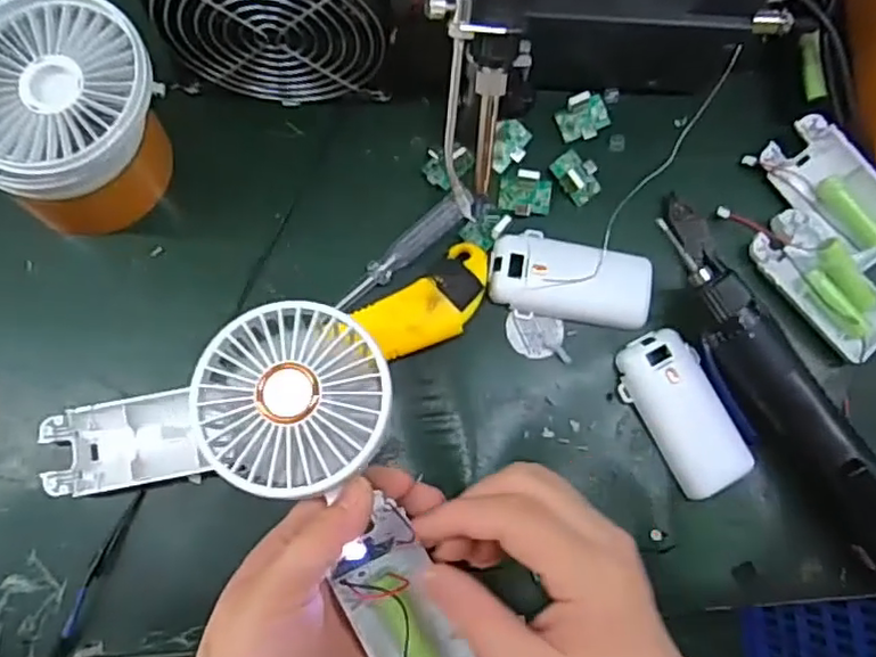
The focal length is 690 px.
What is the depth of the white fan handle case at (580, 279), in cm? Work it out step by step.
Edge pixels: (490, 264), (651, 295)
Actual span ≈ 9.4 cm
Span in the image = √((651 - 490)² + (295 - 264)²) = 164 px
Distance = focal length · actual span / span in the image = 690 · 9.4 / 164 = 39.5 cm
